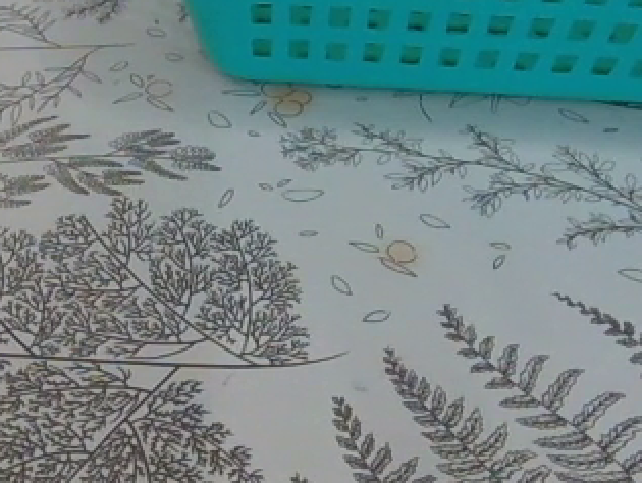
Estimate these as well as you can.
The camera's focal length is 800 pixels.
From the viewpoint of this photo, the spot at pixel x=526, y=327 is 19.9 centimetres away.
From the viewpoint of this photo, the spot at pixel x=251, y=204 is 21.8 centimetres away.
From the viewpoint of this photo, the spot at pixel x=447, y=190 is 22.6 centimetres away.
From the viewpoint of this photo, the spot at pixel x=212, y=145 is 23.1 centimetres away.
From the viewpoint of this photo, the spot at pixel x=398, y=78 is 23.8 centimetres away.
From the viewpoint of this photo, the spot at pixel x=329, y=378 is 18.6 centimetres away.
